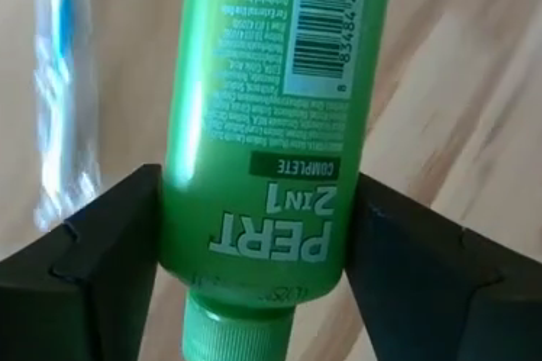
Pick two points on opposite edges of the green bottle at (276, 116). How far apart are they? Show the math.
True size ≈ 3.6 cm
Edges: (172, 105), (365, 126)
Apparent size = √((365 − 172)² + (126 − 105)²) = 194 px
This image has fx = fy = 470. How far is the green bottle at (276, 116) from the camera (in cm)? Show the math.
Distance = focal length × true size ÷ apparent size = 470 × 3.6 ÷ 194 = 8.7 cm
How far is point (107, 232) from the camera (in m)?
0.07
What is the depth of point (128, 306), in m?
0.08
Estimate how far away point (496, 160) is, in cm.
23.3
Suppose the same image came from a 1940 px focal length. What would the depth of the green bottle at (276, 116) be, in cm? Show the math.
Distance = focal length × true size ÷ apparent size = 1940 × 3.6 ÷ 194 = 36.0 cm
